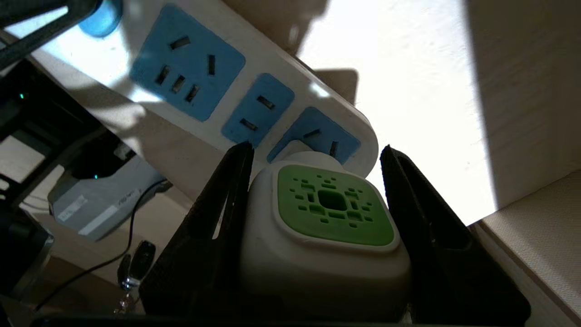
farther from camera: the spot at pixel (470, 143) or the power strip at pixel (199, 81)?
spot at pixel (470, 143)
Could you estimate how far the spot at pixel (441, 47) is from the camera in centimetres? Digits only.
16.3
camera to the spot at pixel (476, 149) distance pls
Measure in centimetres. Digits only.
21.1
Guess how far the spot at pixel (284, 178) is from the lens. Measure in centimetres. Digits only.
9.3
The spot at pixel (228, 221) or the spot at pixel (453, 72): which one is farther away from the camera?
spot at pixel (453, 72)
